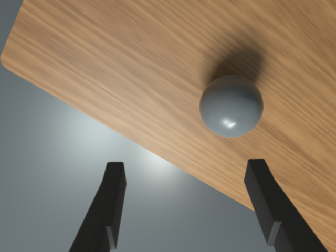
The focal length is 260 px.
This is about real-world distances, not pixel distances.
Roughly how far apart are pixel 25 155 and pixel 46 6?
170mm

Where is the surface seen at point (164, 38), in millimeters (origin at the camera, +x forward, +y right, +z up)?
(231, -3, 78)

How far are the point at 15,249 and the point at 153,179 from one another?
260 mm

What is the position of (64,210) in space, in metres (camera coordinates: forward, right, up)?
(0.351, -0.141, -0.115)

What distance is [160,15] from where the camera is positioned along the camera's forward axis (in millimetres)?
221

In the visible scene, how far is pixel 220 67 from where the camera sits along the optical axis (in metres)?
0.25

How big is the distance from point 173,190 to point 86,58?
7.54 inches

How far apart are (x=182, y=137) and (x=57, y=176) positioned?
16.4cm

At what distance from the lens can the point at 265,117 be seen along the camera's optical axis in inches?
10.85

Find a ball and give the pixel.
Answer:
(231, 106)

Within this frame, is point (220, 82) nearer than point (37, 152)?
Yes

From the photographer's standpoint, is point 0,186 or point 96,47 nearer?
point 96,47

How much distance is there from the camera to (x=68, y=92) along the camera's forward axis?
258mm

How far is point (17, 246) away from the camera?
1.288 feet

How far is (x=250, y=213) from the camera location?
1.175 feet

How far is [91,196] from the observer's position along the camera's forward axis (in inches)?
13.30

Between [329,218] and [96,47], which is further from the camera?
[329,218]

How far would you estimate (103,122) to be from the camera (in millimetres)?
277
